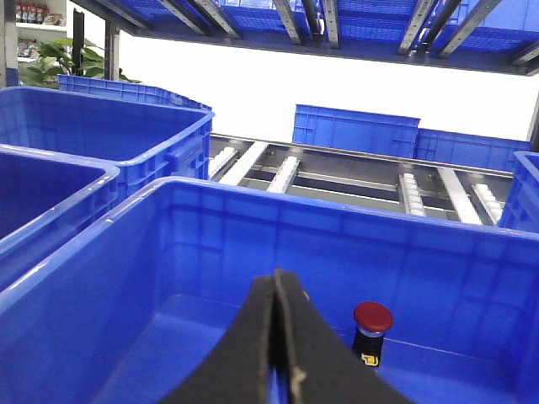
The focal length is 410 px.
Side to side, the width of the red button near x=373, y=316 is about 4 centimeters.
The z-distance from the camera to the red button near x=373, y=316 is 41 centimeters.
